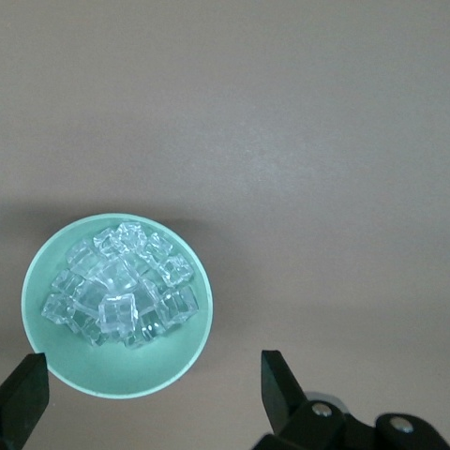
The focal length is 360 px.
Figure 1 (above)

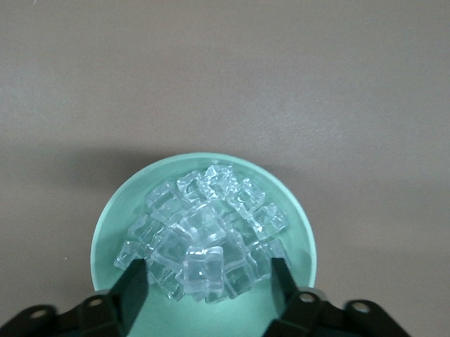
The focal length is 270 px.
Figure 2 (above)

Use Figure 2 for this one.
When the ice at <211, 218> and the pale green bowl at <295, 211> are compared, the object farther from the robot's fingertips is the pale green bowl.
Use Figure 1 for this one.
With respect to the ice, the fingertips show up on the right side of the frame.
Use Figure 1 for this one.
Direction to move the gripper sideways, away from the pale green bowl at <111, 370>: right.
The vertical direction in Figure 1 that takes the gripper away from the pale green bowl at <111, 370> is up.
